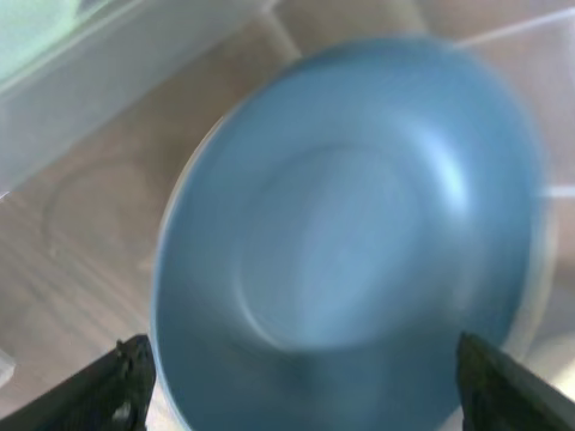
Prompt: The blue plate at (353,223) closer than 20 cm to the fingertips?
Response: Yep.

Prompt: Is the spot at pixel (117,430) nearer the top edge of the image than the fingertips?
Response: Nope.

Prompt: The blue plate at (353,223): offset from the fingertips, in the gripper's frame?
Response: Right 3.1 cm, down 2.2 cm and forward 11.9 cm.

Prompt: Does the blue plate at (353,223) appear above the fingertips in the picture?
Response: Yep.

